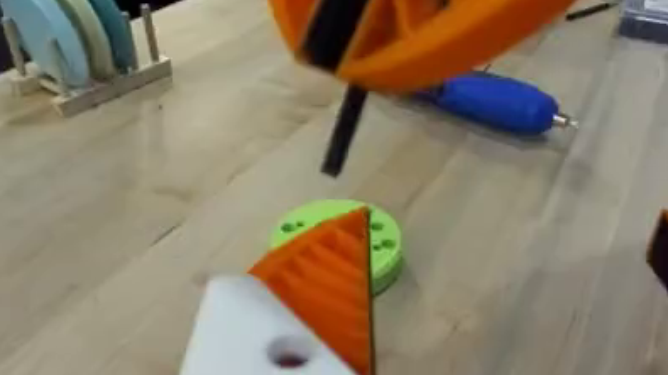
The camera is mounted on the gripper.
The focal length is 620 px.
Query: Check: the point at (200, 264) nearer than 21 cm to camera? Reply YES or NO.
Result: NO
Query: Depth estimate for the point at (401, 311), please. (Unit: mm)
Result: 385 mm
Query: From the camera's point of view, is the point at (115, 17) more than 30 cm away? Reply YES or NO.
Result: YES
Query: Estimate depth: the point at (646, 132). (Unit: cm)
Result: 57.9 cm
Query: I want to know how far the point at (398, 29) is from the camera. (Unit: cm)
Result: 10.6 cm
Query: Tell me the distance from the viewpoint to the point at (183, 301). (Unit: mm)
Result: 390 mm
